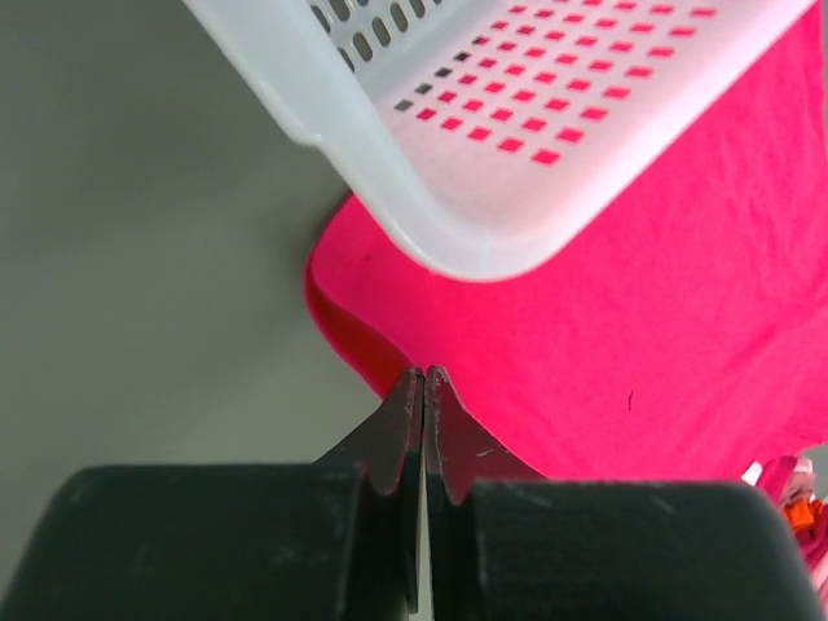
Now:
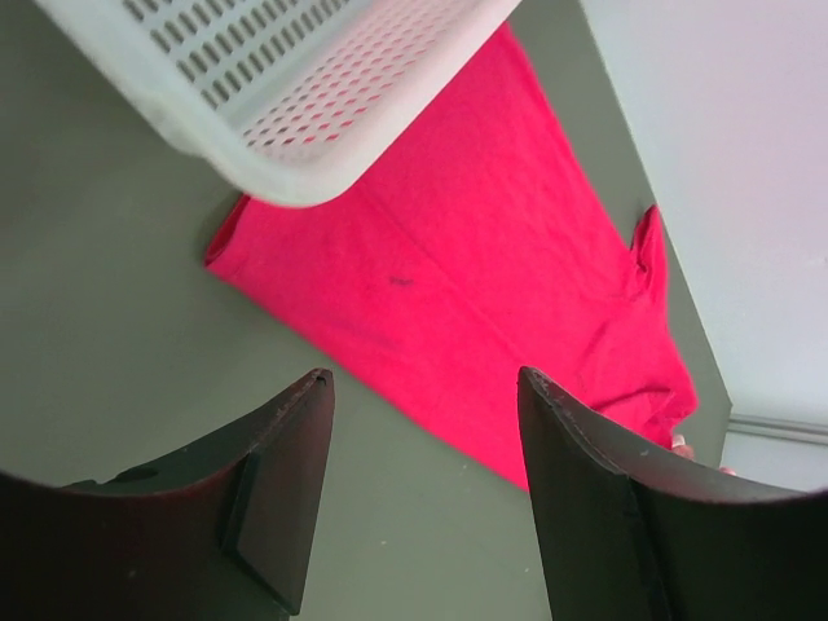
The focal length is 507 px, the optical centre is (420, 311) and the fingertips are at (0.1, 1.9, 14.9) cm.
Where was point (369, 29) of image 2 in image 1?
out of view
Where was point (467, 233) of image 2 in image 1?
[654, 207]
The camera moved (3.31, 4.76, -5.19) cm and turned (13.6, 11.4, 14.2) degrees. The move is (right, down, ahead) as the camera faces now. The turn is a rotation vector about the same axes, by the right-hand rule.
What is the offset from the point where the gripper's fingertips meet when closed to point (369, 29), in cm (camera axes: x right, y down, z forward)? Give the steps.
Same point in image 1: out of view, so can't triangulate
Depth by eye ≈ 31.8 cm
Right of the camera ≈ -3.3 cm
Down from the camera ≈ -17.9 cm
Offset = (right, down, depth) - fingertips = (-3.3, -17.9, 31.8) - (0.1, 1.9, 14.9) = (-3.4, -19.8, 16.9) cm
Between the fingers? no
